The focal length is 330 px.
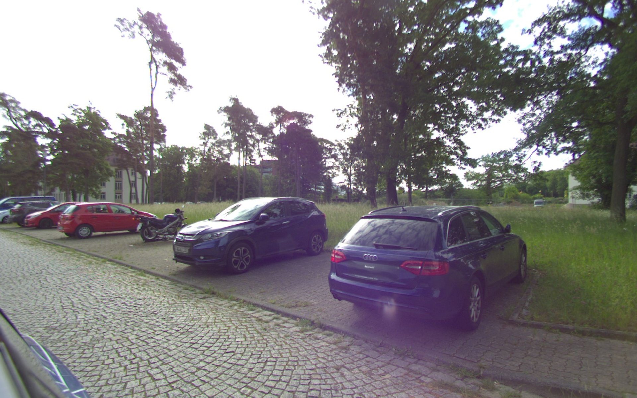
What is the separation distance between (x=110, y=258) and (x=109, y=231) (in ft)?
21.5

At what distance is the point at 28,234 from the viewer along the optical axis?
16084mm

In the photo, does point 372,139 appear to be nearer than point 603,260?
No

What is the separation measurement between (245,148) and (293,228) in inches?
2359

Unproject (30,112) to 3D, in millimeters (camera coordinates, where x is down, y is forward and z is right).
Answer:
(-11803, 47234, -40394)

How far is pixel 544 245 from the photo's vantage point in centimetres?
749

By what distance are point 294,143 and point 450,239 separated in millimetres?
58868

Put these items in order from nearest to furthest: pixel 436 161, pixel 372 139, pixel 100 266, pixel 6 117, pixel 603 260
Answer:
pixel 603 260 → pixel 100 266 → pixel 372 139 → pixel 436 161 → pixel 6 117

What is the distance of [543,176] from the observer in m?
16.7

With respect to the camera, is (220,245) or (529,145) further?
(529,145)

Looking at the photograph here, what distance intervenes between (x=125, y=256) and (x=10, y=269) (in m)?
2.47

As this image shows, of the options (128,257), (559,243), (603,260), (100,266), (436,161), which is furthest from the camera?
(436,161)

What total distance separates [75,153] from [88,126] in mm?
12437

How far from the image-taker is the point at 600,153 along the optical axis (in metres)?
36.1

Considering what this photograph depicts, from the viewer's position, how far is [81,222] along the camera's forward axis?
1353 centimetres

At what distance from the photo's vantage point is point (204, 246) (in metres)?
6.51

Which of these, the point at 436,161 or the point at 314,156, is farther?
the point at 314,156

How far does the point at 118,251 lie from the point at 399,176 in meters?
22.8

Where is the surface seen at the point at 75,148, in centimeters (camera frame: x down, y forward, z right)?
(-701, 4839, -3482)

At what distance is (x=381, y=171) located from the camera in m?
26.6

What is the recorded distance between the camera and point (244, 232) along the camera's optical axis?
7.01m

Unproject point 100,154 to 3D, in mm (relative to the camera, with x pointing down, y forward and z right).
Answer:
(-7689, 60708, -39178)

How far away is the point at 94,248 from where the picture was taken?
1087 centimetres
